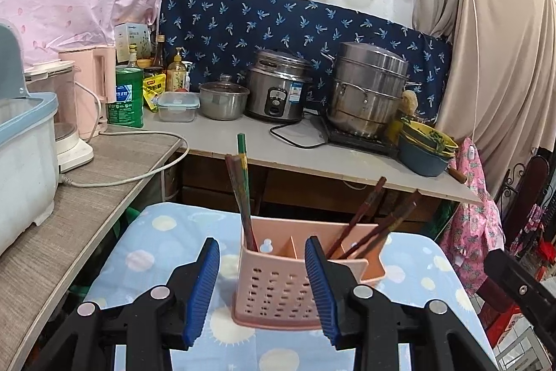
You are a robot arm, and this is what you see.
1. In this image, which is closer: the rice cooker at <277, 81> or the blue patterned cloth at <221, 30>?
The rice cooker.
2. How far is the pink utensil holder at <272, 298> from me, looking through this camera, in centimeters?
Approx. 27.9 centimeters.
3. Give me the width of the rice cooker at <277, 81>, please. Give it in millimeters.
Approx. 234 millimeters.
